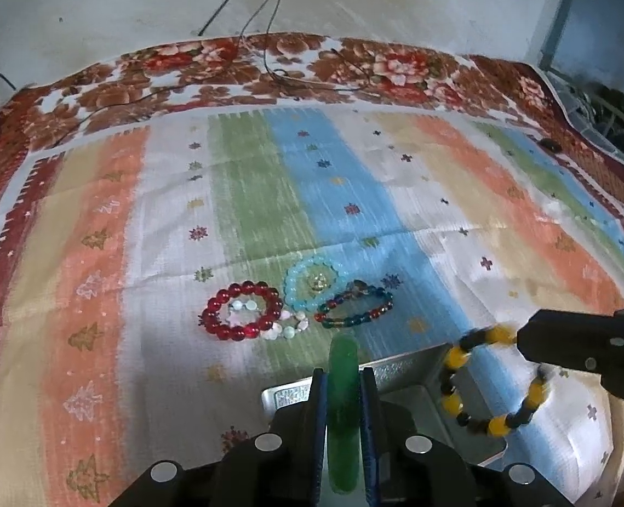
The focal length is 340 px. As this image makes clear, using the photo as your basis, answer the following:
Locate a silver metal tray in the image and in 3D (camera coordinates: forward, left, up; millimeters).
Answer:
(407, 375), at (239, -73, -93)

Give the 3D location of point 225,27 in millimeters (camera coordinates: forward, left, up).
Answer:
(854, 279, 712)

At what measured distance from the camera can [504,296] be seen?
346 millimetres

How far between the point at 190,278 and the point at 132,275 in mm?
69

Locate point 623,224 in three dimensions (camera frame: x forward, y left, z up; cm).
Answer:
(53.8, -72.2, 10.1)

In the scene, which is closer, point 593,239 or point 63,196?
point 63,196

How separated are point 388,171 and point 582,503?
1.678 feet

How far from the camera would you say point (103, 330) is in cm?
27.5

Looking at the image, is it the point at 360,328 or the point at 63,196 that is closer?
the point at 360,328

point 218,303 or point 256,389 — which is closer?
point 256,389

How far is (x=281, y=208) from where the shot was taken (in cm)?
42.1

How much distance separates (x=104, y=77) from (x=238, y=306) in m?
0.90

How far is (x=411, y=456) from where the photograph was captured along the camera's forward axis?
0.07 m

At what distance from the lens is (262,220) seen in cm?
40.2

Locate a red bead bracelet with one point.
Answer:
(240, 312)

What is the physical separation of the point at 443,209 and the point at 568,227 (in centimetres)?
26.7

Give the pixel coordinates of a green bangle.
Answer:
[344, 419]

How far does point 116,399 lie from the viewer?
0.747 feet

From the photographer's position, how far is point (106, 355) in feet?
0.84

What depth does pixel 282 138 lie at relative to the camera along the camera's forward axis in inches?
21.88
